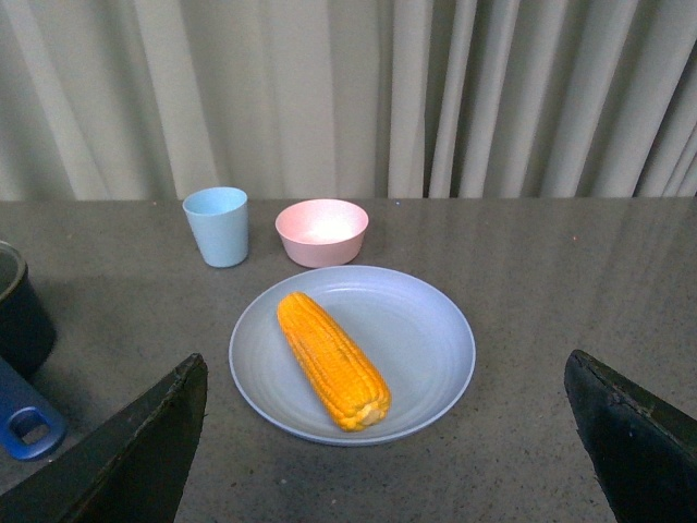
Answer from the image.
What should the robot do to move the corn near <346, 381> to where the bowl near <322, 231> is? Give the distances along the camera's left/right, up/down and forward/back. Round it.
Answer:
1 in to the left, 5 in up, 11 in forward
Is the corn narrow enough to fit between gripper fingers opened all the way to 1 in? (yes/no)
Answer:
no
